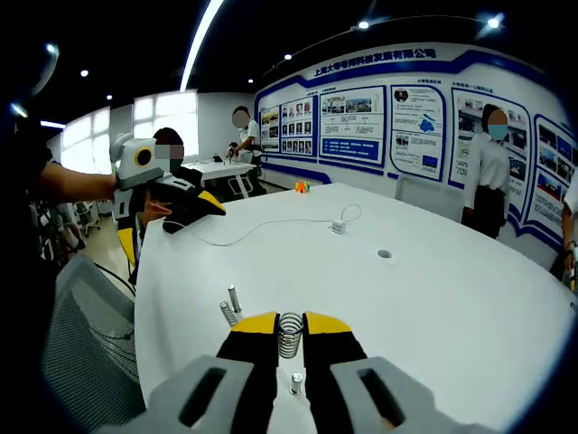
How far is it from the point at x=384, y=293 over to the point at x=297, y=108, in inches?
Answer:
137.3 in
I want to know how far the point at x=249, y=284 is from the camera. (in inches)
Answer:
14.6 in
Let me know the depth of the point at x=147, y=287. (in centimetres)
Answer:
32.5 cm
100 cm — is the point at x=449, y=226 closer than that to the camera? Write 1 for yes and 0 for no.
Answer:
1
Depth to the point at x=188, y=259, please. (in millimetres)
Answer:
438 mm
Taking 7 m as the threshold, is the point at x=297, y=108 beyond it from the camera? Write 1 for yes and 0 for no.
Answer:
0
